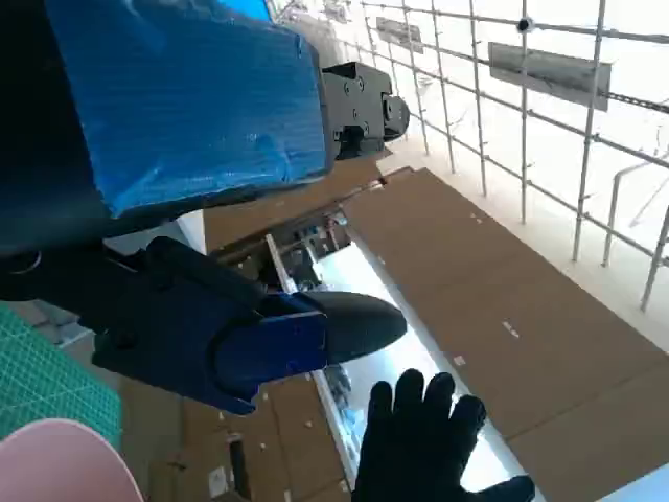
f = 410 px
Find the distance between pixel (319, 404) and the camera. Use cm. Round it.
221 centimetres or so.

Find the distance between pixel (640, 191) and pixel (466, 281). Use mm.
Roughly 1263 millimetres in a straight line.

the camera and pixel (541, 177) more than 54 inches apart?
yes

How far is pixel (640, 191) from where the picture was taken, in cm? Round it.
Its depth is about 263 centimetres.

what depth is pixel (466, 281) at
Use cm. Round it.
It's about 267 centimetres away.

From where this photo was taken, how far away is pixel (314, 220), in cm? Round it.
That's 420 centimetres.

